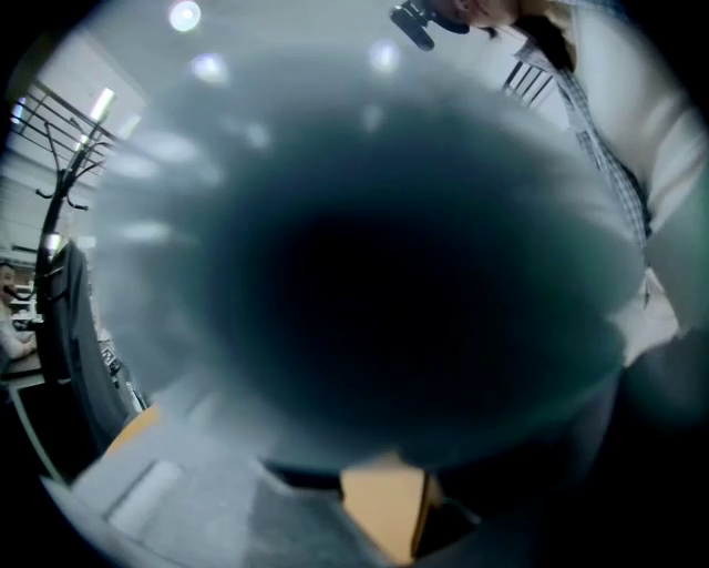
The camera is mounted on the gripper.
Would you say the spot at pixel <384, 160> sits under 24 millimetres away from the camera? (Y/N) N
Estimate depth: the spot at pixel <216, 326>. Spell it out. sixty-four millimetres
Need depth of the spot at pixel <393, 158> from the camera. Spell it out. forty-seven millimetres
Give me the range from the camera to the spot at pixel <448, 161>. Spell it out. forty-three millimetres
